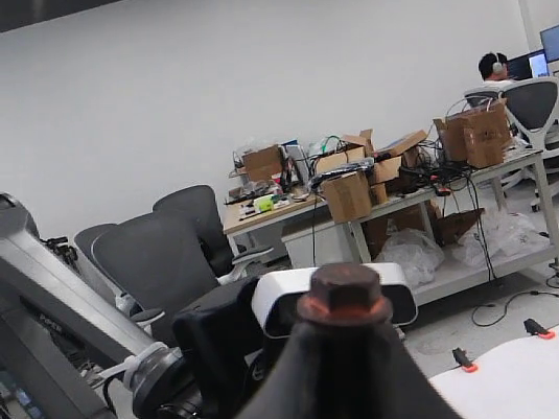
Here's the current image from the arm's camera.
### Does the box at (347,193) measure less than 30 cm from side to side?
yes

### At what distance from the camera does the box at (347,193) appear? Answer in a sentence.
Measured from the camera, the box at (347,193) is 215.3 cm away.

